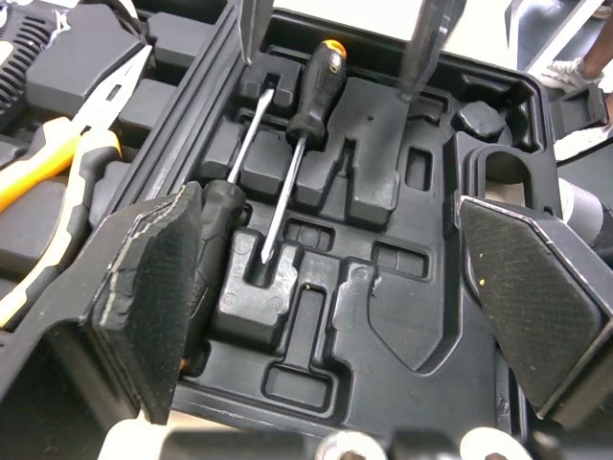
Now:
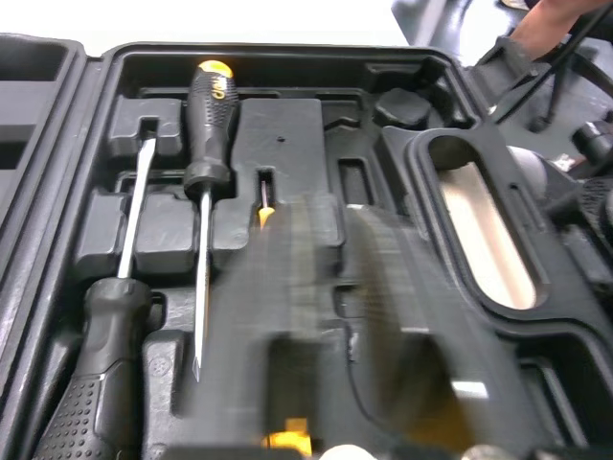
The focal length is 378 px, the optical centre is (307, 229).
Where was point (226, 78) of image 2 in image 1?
[342, 57]
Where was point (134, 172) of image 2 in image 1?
[253, 111]
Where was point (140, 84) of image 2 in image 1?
[274, 43]
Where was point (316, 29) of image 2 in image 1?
hidden
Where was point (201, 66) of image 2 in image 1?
[325, 42]
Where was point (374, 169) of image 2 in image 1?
[438, 163]
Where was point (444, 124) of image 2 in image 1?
[512, 143]
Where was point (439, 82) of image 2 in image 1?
[521, 106]
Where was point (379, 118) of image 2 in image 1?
[457, 123]
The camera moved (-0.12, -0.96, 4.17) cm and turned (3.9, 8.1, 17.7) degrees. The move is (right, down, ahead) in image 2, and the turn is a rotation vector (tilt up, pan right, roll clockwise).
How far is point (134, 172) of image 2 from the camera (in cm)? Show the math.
Match in image 1: (253, 111)
Lens distortion: small
Without the rotation = (253, 111) rotated by (-3.9, -8.1, -17.7) degrees = (169, 165)
Parallax in x = 169 − 134 = 35 px
Pixels from centre = 169 − 307 = -138 px
Depth = (focal length × move right − pixels from centre × move ahead) / parallax = (378 × (-0.12) − (-138) × 4.17) / 35 = (-45.36 − (-575.46)) / 35 = 530.1 / 35 = 15.1 cm
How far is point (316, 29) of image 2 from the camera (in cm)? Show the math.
Match in image 1: hidden, so can't triangulate
Estimated depth ≈ 27.0 cm
